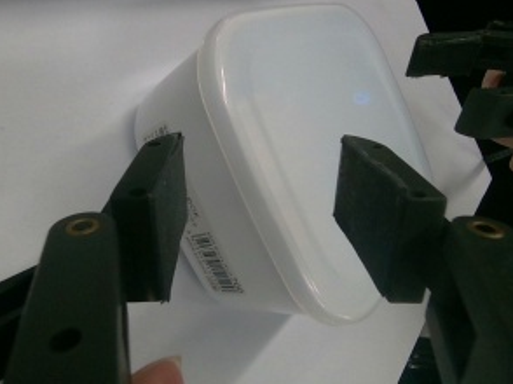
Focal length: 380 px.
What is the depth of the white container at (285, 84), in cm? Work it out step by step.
True size ≈ 10.7 cm
Edges: (226, 18), (354, 320)
Size in pixels = √((354 − 226)² + (320 − 18)²) = 328 px
Distance = focal length × true size ÷ size in pixels = 380 × 10.7 ÷ 328 = 12.4 cm
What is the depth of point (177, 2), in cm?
19.5
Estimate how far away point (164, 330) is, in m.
0.148
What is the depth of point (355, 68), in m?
0.167
